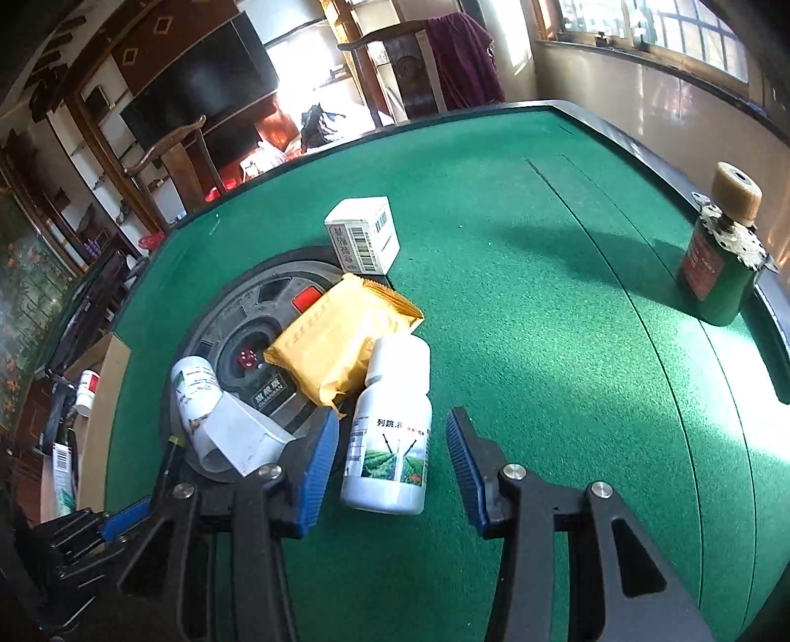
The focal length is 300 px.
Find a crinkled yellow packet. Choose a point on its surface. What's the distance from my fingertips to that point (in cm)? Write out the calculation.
Where the fingertips would meet: pixel (394, 417), depth ≈ 12.9 cm
Crinkled yellow packet: pixel (325, 348), depth ≈ 15.7 cm
Forward = object depth - fingertip depth = 15.7 - 12.9 = 2.8 cm
Right of the fingertips ≈ -3.6 cm
Down from the fingertips ≈ -2.9 cm
Total distance = √(forward² + right² + down²) = √(2.8² + (-3.6)² + (-2.9)²) = 5.4 cm
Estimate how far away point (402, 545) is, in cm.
11.2
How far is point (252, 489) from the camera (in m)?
0.067
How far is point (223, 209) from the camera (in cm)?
47.4
